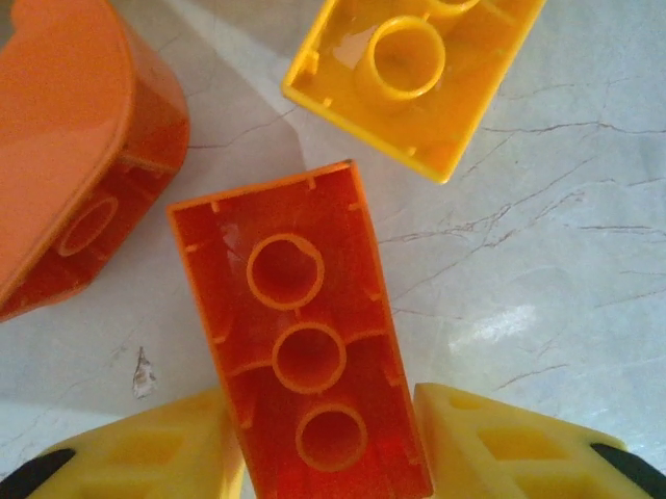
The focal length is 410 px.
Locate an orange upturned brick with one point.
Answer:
(297, 333)

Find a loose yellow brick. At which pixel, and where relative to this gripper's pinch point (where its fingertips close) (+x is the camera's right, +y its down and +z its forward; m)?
(416, 73), offset (0.016, -0.068, -0.017)

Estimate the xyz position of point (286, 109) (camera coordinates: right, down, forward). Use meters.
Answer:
(-0.009, -0.030, 0.087)

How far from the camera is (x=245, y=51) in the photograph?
0.278 feet

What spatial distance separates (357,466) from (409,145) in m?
0.060

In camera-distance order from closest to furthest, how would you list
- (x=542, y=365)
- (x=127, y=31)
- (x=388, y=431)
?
(x=127, y=31) → (x=388, y=431) → (x=542, y=365)

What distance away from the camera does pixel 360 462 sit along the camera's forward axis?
0.077 metres

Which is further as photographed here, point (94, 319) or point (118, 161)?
point (94, 319)

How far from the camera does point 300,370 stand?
74 millimetres

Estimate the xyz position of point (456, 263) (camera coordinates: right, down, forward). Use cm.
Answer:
(3.0, 0.3, 9.4)

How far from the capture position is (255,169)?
8.8 centimetres

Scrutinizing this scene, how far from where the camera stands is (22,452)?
0.296 feet

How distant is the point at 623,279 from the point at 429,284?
49mm

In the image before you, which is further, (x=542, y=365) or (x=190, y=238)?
(x=542, y=365)

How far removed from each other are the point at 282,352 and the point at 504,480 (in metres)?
0.039

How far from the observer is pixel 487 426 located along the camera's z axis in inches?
2.74

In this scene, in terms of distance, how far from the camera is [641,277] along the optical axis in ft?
0.324

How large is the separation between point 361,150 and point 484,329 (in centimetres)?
5.1

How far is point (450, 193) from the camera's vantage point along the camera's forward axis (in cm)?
9.2
